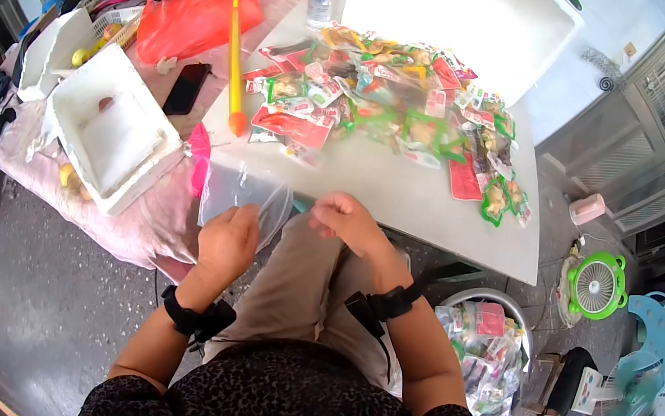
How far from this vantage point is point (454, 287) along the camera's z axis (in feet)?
3.14

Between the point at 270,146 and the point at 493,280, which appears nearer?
the point at 270,146

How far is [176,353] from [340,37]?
0.70m

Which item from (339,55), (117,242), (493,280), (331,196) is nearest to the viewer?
(331,196)

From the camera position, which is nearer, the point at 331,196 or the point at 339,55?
the point at 331,196

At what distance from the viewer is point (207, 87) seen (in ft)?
1.87

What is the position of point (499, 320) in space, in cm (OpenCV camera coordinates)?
(57.2, 36.8, 75.4)

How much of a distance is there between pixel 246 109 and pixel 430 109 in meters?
0.37

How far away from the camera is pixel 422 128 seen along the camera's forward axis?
52.1 cm

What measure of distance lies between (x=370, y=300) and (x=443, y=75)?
0.55 m

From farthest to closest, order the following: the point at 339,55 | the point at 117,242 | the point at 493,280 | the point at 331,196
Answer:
the point at 493,280 → the point at 339,55 → the point at 117,242 → the point at 331,196

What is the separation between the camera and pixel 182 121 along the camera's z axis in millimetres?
517

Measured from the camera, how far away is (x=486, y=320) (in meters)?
0.74

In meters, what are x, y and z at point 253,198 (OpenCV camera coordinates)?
(-0.119, -0.014, 0.403)

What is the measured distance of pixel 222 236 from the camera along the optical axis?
307 mm

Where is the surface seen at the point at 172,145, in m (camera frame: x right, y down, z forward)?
(-0.298, -0.121, 0.447)

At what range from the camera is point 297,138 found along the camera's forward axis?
485 millimetres

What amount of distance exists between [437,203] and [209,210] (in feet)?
1.38

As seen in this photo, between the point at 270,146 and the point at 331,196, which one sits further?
the point at 270,146

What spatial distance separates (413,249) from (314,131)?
68.1 cm

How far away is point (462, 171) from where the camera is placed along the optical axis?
53.7 cm

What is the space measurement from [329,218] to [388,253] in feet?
0.30

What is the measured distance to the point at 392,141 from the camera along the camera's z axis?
1.661 feet
